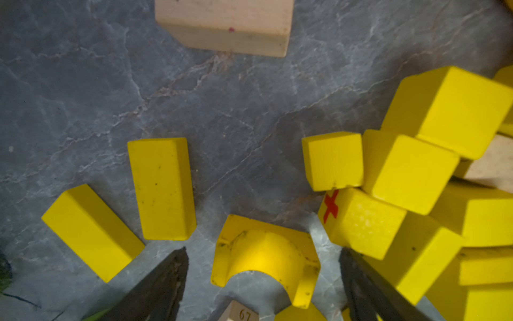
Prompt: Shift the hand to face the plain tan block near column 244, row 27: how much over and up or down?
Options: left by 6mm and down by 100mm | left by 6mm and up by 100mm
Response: left by 6mm and up by 100mm

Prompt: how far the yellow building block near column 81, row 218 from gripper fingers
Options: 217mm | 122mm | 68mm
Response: 122mm

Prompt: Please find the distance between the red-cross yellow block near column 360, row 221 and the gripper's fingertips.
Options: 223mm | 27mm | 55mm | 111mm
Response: 55mm

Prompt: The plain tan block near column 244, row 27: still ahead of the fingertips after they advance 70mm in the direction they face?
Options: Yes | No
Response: No

